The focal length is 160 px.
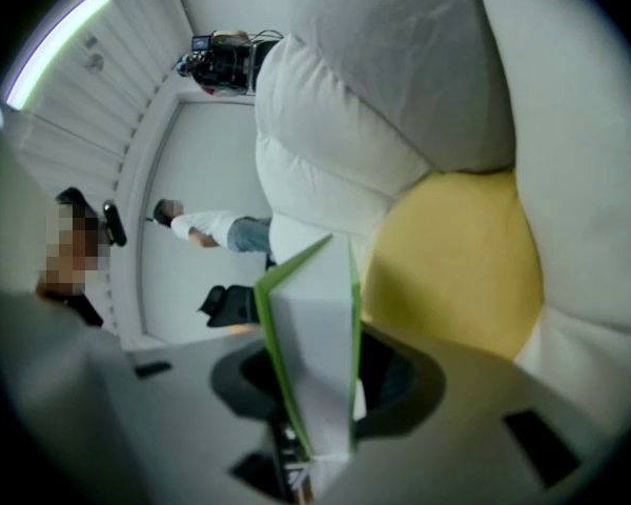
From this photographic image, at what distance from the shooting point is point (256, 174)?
1504 millimetres

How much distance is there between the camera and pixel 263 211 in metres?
1.55

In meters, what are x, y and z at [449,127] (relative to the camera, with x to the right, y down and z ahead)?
(0.114, -0.107, 0.085)

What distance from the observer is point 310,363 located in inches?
2.98

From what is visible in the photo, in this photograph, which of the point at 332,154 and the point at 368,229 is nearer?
the point at 332,154

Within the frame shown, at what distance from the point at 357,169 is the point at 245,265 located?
1.59 meters

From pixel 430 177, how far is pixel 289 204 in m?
0.29

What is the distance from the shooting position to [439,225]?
133 mm

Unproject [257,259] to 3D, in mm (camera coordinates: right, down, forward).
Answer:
(-601, 73, 1582)

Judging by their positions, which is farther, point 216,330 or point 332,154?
point 216,330

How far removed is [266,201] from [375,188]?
4.875ft

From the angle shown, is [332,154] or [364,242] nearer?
[332,154]

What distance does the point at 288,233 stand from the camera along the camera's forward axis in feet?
1.39

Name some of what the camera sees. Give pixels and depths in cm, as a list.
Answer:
- book [312, 326]: 7.0 cm

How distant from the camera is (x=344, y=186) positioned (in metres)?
0.27

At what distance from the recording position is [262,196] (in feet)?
5.03

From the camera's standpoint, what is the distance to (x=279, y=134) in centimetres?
23.9

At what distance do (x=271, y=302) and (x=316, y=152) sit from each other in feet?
0.81
